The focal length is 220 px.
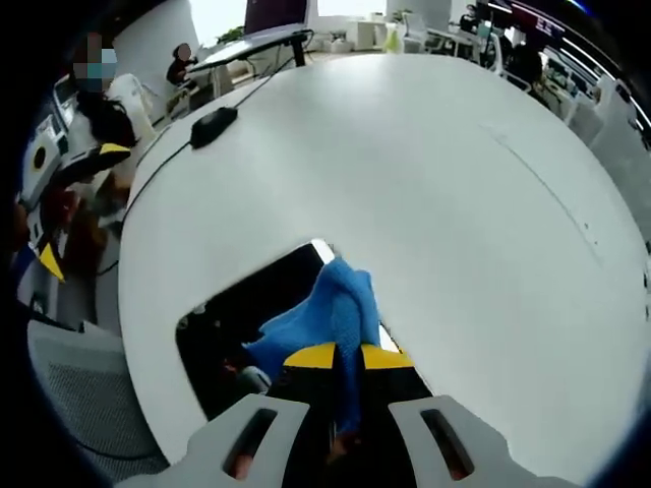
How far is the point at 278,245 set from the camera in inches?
6.75

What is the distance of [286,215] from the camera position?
0.185 meters

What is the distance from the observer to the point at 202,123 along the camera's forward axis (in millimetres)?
250

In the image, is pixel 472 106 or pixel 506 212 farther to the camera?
pixel 472 106

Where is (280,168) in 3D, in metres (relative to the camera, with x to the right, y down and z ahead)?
(-0.062, -0.086, 0.214)

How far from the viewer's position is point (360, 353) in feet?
0.334

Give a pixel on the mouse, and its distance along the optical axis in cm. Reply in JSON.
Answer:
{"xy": [212, 126], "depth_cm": 25.5}

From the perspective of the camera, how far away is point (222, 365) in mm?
126

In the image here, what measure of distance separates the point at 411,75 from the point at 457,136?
0.868 feet

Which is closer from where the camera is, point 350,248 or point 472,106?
point 350,248

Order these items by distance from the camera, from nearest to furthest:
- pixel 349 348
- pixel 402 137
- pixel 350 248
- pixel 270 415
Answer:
pixel 270 415 < pixel 349 348 < pixel 350 248 < pixel 402 137

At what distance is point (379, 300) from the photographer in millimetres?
146

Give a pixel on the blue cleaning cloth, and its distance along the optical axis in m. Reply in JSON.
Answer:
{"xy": [317, 321], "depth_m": 0.124}

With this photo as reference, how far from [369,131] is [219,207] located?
0.195 metres

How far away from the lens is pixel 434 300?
0.466 ft

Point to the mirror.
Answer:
(239,314)

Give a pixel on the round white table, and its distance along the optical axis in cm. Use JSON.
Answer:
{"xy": [427, 173], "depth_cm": 19.7}

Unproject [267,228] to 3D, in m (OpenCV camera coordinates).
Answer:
(-0.062, -0.018, 0.180)

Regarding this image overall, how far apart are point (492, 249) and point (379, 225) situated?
4.18 inches

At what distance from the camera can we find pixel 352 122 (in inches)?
9.71

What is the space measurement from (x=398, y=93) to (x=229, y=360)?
0.430m
